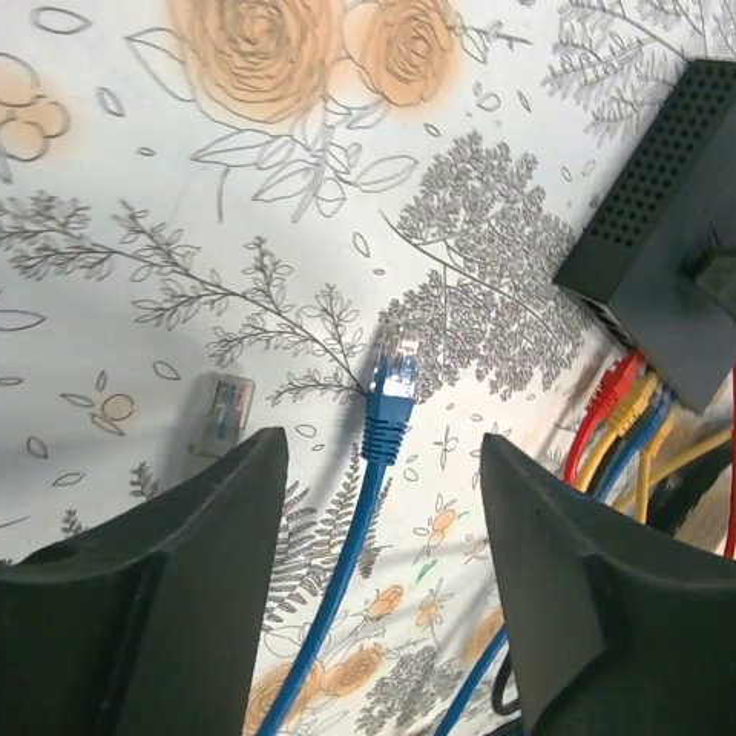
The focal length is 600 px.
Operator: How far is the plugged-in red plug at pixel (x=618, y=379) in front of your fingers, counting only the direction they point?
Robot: roughly 8.8 cm
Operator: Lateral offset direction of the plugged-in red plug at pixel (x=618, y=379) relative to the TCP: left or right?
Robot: right
